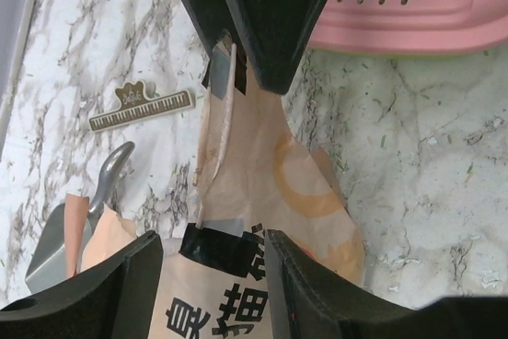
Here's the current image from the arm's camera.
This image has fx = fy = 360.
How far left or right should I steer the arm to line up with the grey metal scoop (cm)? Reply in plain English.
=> About 22 cm to the left, I think.
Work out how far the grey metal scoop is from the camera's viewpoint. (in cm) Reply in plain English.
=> It's about 44 cm away.
